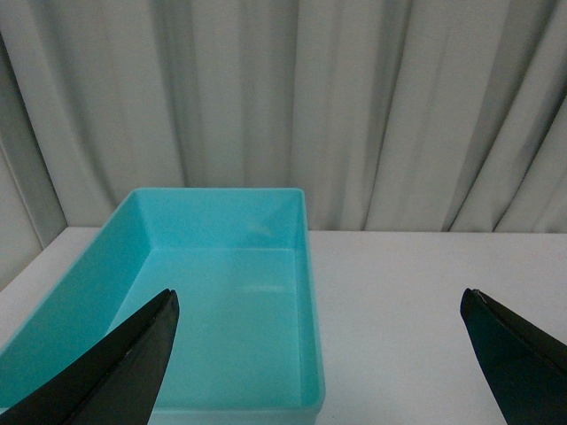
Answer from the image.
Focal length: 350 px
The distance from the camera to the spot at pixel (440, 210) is 56.5 cm.
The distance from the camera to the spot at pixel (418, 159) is 51.1 cm.
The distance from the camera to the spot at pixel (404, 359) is 38.6 cm.
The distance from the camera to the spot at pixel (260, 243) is 54.7 cm.
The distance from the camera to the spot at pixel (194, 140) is 52.0 cm.
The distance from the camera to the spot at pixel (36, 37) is 43.0 cm.
